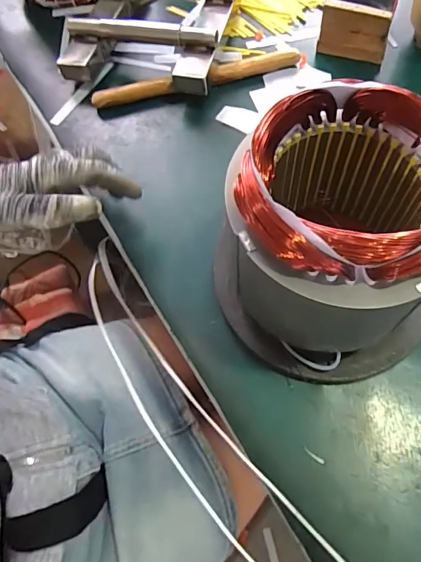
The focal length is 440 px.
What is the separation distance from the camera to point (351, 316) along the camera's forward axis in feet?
1.136

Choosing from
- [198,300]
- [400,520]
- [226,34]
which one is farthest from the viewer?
[226,34]

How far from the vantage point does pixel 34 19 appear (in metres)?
0.555

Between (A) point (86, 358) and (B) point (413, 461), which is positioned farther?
(A) point (86, 358)

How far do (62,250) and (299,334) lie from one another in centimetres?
56.8

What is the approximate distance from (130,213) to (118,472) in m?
0.267

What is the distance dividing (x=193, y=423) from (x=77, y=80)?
42.0 centimetres

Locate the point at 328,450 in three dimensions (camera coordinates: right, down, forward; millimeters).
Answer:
(92, 125, 357)

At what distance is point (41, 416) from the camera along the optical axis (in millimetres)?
439

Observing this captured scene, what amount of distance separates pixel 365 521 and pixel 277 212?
0.790 ft

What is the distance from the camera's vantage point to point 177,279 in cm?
42.1

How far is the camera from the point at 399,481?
0.348 meters

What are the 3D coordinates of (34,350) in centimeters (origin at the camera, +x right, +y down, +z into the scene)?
(-20.8, 7.5, 56.5)

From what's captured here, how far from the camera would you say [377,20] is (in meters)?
0.443

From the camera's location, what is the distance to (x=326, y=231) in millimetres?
231

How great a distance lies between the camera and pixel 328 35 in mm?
483

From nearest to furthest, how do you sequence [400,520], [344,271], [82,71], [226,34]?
[344,271] → [400,520] → [82,71] → [226,34]

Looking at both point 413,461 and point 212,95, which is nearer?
point 413,461

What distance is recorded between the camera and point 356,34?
0.467 metres

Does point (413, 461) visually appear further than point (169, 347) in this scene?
No

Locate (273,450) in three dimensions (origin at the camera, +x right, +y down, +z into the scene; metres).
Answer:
(0.051, 0.125, 0.363)

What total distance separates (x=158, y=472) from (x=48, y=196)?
0.315 metres

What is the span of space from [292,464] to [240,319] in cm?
11.4
